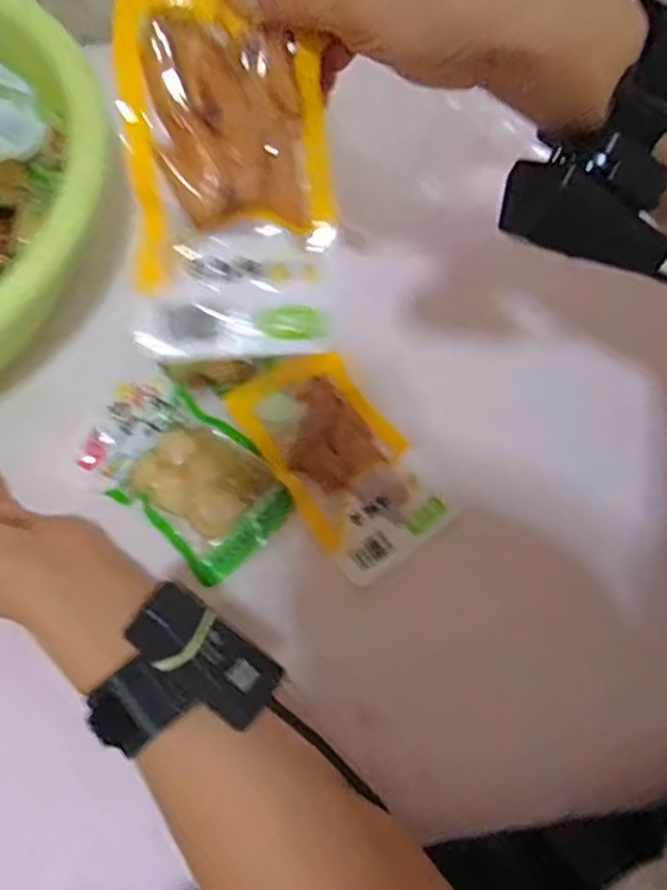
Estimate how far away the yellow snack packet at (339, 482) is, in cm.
41.9
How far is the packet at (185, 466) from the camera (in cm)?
40.6
